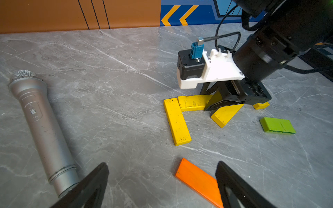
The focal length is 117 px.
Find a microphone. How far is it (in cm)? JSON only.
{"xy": [41, 126], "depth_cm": 17.9}
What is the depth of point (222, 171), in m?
0.088
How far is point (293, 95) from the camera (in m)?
0.320
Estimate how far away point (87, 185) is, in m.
0.068
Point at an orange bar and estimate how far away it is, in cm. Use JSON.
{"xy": [196, 180], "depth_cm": 17.7}
